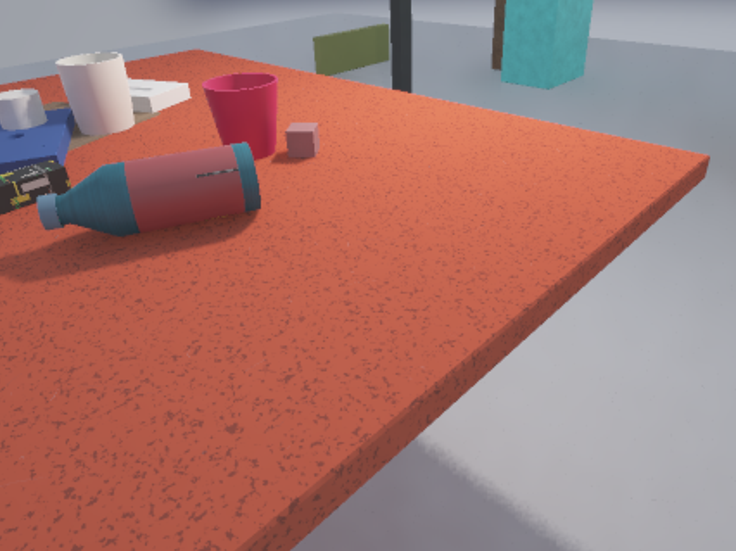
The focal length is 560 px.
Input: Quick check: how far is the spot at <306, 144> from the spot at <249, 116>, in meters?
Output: 0.071 metres
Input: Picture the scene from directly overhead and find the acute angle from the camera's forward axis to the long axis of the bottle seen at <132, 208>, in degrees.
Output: 71 degrees
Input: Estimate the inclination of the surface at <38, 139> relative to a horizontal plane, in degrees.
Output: 0 degrees
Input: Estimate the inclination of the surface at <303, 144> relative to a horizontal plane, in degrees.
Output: 90 degrees
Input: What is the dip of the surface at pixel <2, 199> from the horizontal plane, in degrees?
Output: 90 degrees
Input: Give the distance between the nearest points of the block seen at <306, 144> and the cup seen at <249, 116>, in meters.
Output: 0.016 metres
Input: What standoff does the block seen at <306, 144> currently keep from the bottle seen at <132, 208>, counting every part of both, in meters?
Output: 0.104 metres
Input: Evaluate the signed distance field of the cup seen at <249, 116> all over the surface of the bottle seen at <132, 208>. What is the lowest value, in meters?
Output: 0.091 metres
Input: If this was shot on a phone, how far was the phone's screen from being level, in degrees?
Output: 57 degrees
